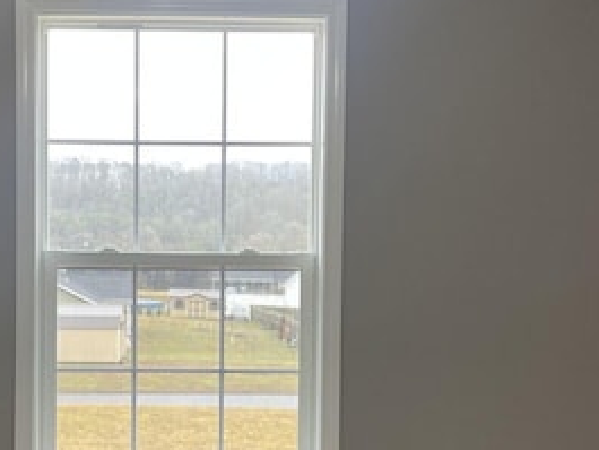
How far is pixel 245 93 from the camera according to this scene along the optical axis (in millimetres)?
3000

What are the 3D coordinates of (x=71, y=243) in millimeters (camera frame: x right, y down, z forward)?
(-729, 57, 2914)

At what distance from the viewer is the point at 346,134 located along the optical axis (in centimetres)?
294

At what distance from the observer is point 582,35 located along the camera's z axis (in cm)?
304

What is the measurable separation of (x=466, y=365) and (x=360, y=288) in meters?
0.41

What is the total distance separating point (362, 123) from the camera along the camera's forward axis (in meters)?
2.95

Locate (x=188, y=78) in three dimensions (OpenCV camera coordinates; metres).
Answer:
(-0.36, -0.47, 2.97)

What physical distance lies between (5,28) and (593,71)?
1813mm

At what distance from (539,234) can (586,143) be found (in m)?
0.31

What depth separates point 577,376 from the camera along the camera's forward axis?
9.89 ft

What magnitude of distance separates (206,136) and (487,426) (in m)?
1.27

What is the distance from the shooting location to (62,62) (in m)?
2.92

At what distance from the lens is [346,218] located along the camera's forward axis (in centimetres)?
294

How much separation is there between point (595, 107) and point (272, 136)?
998 millimetres

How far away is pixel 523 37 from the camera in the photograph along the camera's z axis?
3.01 metres

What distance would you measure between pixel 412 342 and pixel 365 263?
0.29 m

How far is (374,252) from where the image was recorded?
9.67 ft

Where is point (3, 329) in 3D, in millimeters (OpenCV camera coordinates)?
(-914, 321, 2789)
